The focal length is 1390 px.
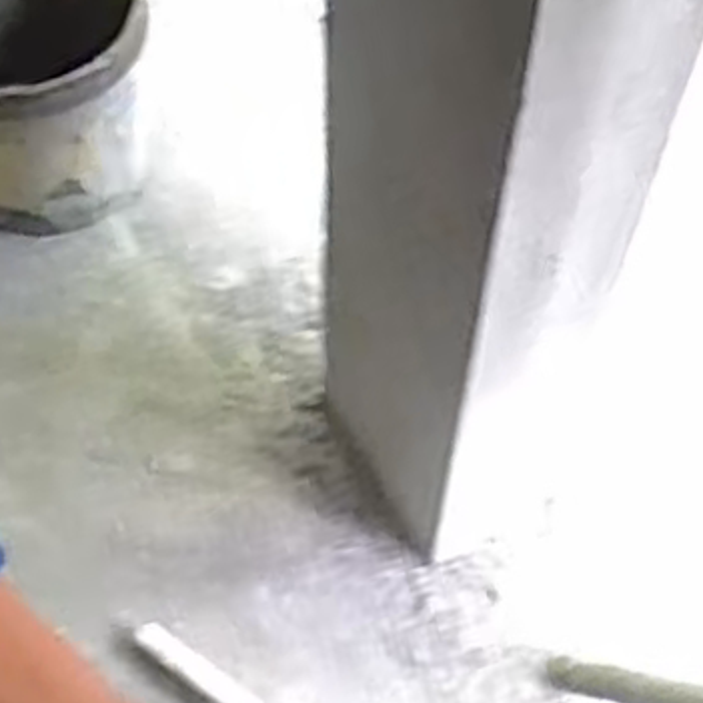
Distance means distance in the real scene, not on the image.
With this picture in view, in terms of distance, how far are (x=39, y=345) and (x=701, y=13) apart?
3.889 feet

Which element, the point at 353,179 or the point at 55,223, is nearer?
the point at 353,179

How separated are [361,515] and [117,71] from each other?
60.2 centimetres

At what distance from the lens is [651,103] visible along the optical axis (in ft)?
3.14

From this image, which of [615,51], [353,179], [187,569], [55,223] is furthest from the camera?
[55,223]

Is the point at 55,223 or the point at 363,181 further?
the point at 55,223

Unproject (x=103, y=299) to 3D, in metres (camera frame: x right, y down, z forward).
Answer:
(-0.326, -0.070, 1.847)

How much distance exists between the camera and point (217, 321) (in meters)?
1.83

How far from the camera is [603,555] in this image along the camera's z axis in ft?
5.44

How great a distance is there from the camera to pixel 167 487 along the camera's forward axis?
1693 mm

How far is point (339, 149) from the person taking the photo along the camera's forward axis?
1.23 meters

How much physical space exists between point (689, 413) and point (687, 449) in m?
0.05

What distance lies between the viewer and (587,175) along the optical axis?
1.00 m

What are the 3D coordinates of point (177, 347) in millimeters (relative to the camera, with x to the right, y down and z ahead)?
(-226, -7, 1827)

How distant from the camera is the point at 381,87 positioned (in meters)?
1.17

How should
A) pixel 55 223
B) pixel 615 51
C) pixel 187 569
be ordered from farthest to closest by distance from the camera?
pixel 55 223 → pixel 187 569 → pixel 615 51

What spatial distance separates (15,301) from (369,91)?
848mm

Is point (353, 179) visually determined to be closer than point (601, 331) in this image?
Yes

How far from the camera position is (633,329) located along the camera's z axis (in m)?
1.75

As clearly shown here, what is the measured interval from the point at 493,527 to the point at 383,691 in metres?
0.23

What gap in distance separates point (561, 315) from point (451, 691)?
0.58 m

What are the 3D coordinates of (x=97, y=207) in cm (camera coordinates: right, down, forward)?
(-33.1, -18.9, 182.2)

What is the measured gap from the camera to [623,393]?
1.71 metres
